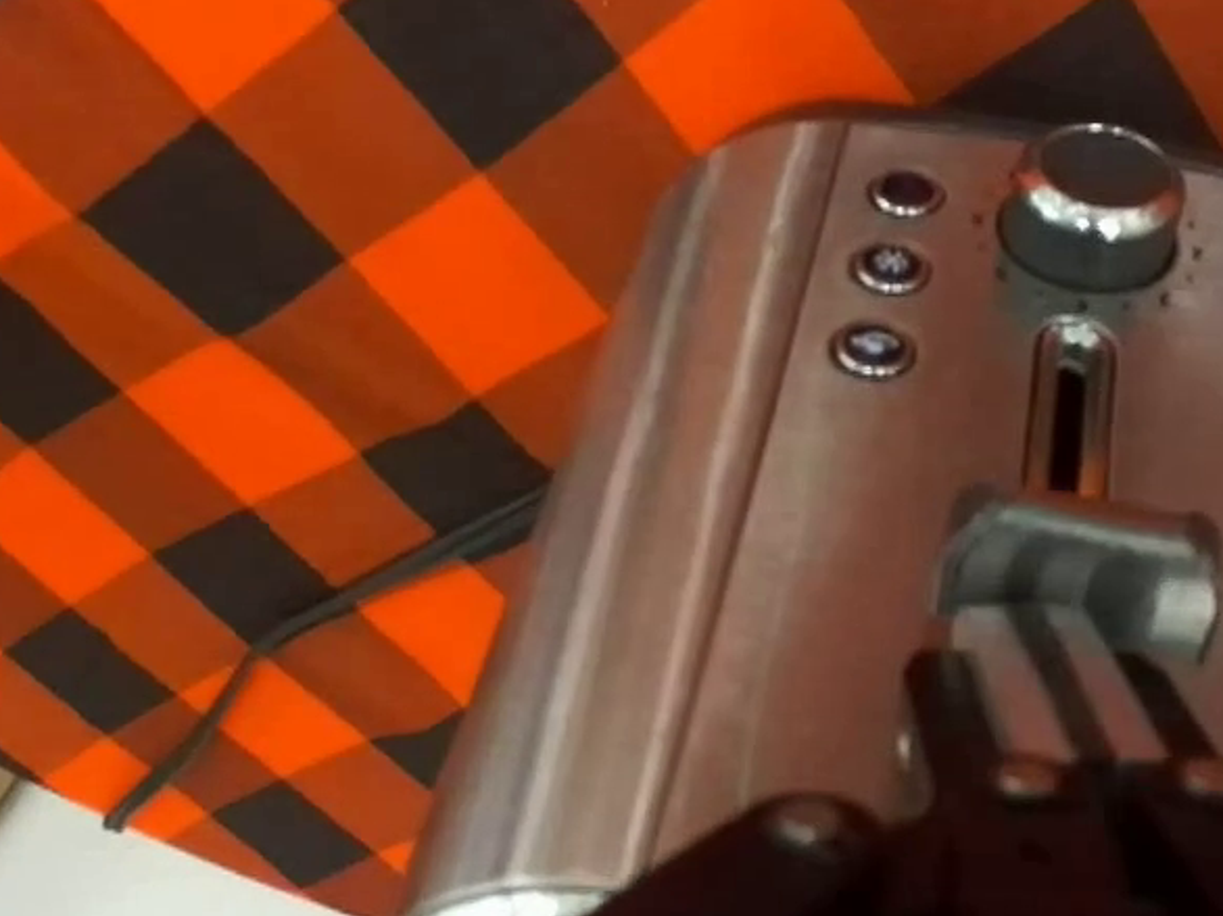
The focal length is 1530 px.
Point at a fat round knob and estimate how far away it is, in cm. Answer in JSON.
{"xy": [1092, 207], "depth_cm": 22.5}
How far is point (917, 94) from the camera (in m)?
0.27
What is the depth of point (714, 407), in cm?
21.7
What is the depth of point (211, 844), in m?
0.49
